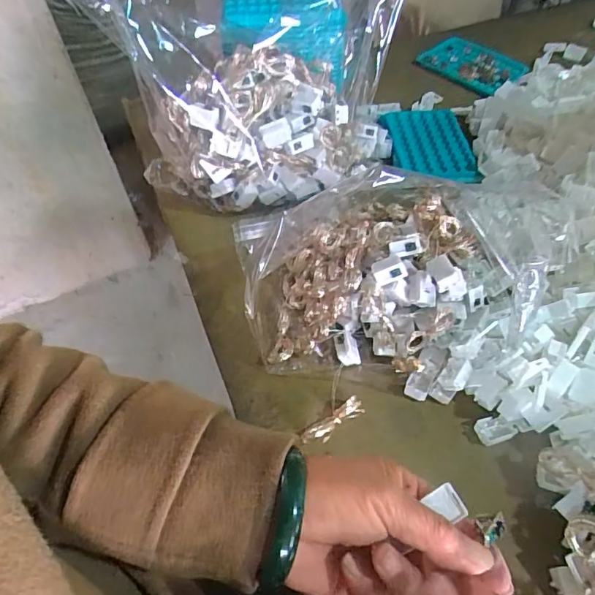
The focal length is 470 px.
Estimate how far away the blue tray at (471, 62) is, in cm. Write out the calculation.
Edge pixels: (414, 59), (528, 70)
Physical size ≈ 15.7 cm
Size in the image = √((528 - 414)² + (70 - 59)²) = 115 px
Distance = focal length · physical size / size in the image = 470 · 15.7 / 115 = 64.2 cm
